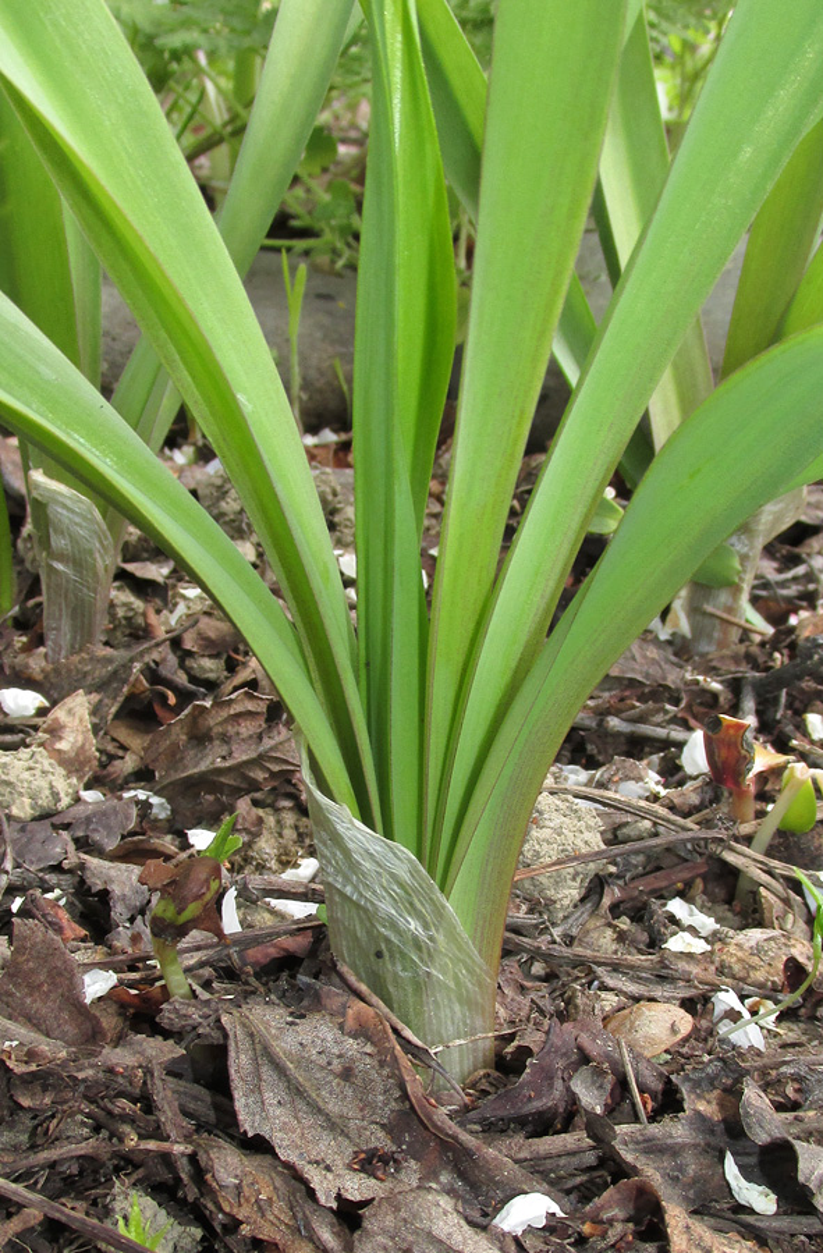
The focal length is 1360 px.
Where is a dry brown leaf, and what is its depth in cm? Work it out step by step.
Location: (220, 756)
Edges: (156, 784), (287, 728)
Span in the image = sqrt((287 - 156)^2 + (784 - 728)^2) = 142 px
Actual span: about 4.3 cm
Depth = focal length * actual span / span in the image = 1360 * 4.3 / 142 = 41.2 cm
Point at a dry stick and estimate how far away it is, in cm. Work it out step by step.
Location: (620, 851)
Edges: (514, 876), (726, 831)
Span in the image = sqrt((726 - 514)^2 + (876 - 831)^2) = 217 px
Actual span: about 5.8 cm
Depth = focal length * actual span / span in the image = 1360 * 5.8 / 217 = 36.4 cm
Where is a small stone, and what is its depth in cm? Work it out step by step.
Location: (556, 844)
Edges: (550, 922), (567, 797)
Span in the image = sqrt((567 - 550)^2 + (922 - 797)^2) = 126 px
Actual span: about 3.5 cm
Depth = focal length * actual span / span in the image = 1360 * 3.5 / 126 = 37.8 cm
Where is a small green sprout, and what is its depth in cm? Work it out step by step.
Location: (187, 904)
Edges: (169, 993), (233, 815)
Span in the image = sqrt((233 - 169)^2 + (993 - 815)^2) = 189 px
Actual span: about 4.0 cm
Depth = focal length * actual span / span in the image = 1360 * 4.0 / 189 = 28.8 cm
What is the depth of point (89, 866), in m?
0.37
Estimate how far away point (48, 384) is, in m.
0.27
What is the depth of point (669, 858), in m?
0.40
